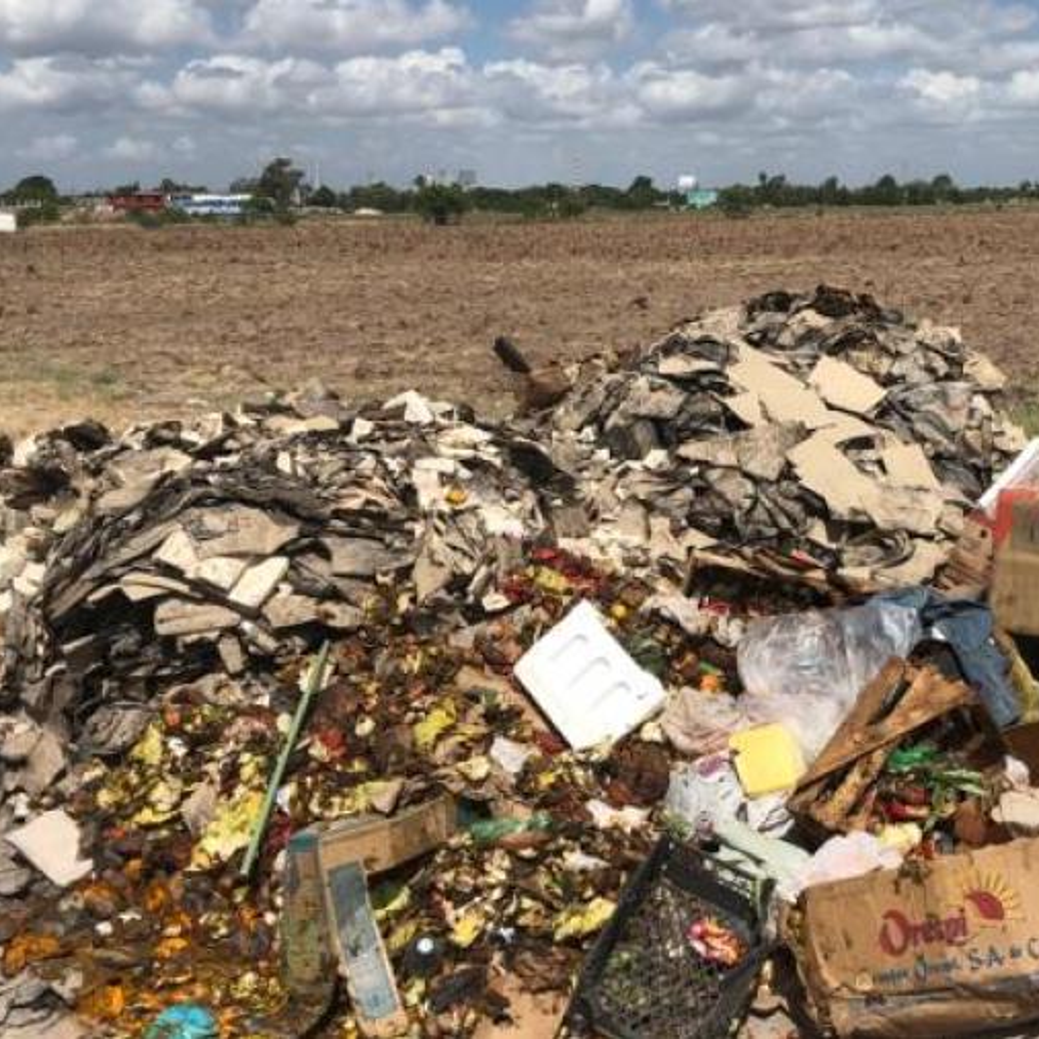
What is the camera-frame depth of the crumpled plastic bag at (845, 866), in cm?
407.8
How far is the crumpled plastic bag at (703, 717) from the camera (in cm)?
492.2
